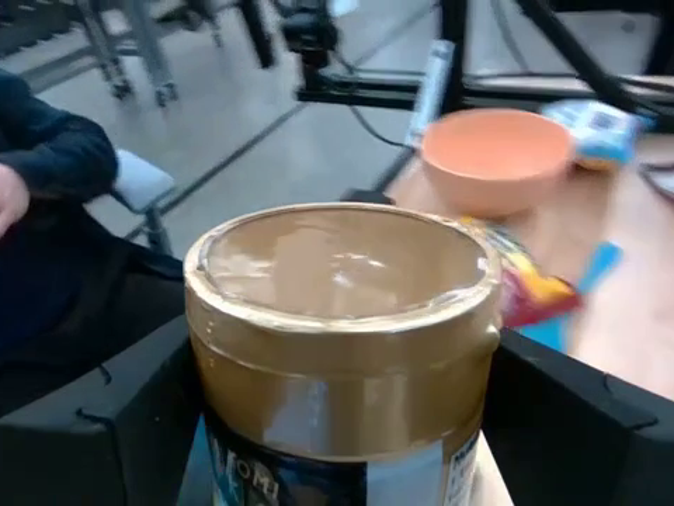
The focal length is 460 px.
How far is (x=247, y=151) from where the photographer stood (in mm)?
2570

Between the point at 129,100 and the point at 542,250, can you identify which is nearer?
the point at 542,250

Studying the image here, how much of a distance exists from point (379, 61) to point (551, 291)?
121.91 inches

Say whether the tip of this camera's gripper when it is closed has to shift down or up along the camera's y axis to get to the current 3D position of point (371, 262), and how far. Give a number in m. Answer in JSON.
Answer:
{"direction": "up", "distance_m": 0.017}

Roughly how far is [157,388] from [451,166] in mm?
500

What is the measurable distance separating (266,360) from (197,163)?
264.3 centimetres

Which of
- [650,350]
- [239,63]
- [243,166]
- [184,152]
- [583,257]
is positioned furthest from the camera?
[239,63]

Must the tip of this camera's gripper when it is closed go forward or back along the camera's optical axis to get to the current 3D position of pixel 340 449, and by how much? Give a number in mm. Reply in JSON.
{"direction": "back", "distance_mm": 41}

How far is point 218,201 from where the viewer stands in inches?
86.44

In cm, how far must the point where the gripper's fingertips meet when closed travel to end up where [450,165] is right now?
45.4

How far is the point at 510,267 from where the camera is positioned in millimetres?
384

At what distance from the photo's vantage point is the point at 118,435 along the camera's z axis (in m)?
0.058

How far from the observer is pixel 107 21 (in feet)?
10.828

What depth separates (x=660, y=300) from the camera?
0.402 meters

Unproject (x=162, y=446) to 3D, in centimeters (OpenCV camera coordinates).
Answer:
(-2.9, 3.2, 7.3)

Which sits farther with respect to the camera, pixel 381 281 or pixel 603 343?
pixel 603 343

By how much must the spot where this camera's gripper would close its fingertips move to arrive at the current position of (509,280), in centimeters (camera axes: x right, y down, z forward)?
(13.6, 0.3, 26.7)

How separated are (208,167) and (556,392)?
2561 millimetres

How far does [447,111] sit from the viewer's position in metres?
0.690

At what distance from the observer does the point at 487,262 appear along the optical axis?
82mm

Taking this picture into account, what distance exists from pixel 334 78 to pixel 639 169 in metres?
0.475

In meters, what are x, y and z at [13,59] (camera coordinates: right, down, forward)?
(-2.443, -1.462, 3.212)

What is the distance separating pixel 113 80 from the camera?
3.402m

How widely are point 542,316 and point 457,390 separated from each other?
34.6cm

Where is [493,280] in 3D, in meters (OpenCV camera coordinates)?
(0.025, 0.004, 0.076)

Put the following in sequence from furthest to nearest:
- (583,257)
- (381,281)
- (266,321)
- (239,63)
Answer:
(239,63) → (583,257) → (381,281) → (266,321)

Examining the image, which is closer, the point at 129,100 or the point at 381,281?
the point at 381,281
